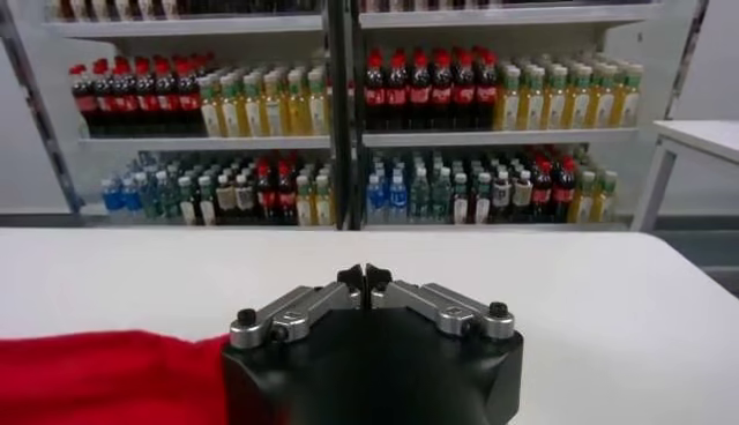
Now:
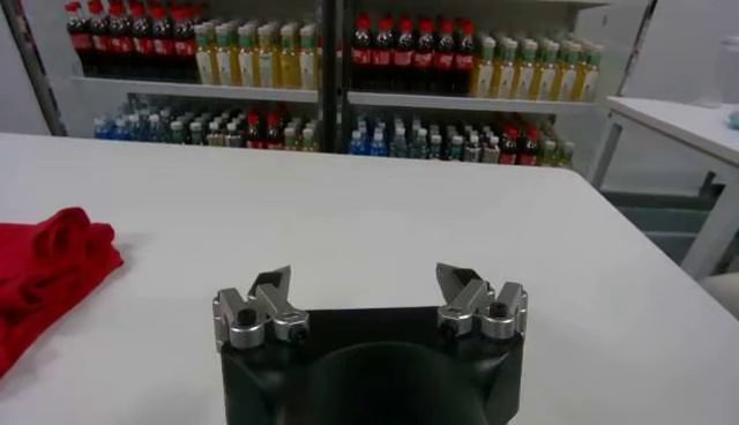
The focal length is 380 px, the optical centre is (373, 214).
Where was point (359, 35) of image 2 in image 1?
[371, 74]
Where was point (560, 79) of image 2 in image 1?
[595, 104]
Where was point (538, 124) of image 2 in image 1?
[571, 152]
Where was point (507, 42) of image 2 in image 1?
[532, 69]
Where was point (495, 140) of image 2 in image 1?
[527, 175]
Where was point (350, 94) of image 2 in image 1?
[365, 136]
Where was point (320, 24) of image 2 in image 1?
[329, 66]
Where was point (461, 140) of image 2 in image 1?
[488, 177]
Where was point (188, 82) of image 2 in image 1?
[195, 136]
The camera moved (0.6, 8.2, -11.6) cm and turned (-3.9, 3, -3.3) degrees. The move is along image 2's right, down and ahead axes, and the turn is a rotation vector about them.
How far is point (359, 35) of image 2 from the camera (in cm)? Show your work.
Match in image 1: (371, 74)
Lens distortion: small
Corrected for the turn = (371, 74) rotated by (3.9, -3, 3.3) degrees = (360, 43)
Disparity in y = 43 − 35 = 8 px, too small to triangulate
Estimated depth ≈ 126.6 cm
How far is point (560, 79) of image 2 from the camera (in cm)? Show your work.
Match in image 1: (595, 104)
Lens distortion: small
Corrected for the turn = (595, 104) rotated by (3.9, -3, 3.3) degrees = (580, 91)
Disparity in x = 580 − 560 = 20 px
Pixels from centre = 580 − 373 = 207 px
Depth = (focal length × move right − pixels from centre × move ahead) ÷ disparity = (380 × 0.6 − 207 × (-11.6)) ÷ 20 = (228 − (-2401.2)) ÷ 20 = 2629.2 ÷ 20 = 131.5 cm
